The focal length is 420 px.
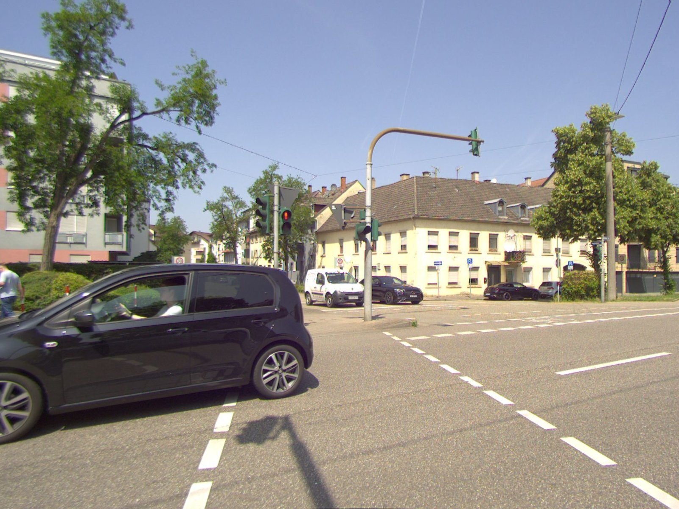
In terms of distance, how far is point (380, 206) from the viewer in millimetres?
40782

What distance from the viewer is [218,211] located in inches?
2741

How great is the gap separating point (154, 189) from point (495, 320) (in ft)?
60.4

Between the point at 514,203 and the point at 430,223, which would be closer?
the point at 430,223

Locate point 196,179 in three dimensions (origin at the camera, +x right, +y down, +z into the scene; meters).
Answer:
(-7.84, -3.98, 23.50)

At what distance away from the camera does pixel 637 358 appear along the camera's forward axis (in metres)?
6.63

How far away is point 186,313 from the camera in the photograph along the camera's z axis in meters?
4.71

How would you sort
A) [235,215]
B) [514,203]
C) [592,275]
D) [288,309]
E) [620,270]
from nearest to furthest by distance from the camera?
[288,309] → [592,275] → [514,203] → [620,270] → [235,215]

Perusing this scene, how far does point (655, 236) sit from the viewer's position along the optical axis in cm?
2789

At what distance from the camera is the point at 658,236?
92.7ft

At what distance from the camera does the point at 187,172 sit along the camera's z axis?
77.1ft

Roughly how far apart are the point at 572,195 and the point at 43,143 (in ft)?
96.3

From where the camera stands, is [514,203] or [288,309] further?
[514,203]

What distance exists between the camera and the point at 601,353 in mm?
7023

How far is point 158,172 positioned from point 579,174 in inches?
979

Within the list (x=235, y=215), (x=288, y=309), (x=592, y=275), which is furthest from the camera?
(x=235, y=215)

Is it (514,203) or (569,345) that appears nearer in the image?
(569,345)

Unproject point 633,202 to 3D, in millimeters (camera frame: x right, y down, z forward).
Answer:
(18578, -3140, 25413)

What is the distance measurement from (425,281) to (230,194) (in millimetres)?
48723

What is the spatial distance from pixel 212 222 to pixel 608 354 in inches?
2635

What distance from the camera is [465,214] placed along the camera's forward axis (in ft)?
116

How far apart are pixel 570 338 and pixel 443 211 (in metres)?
27.4

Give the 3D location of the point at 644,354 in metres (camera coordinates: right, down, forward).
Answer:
(5.21, 1.64, 6.83)
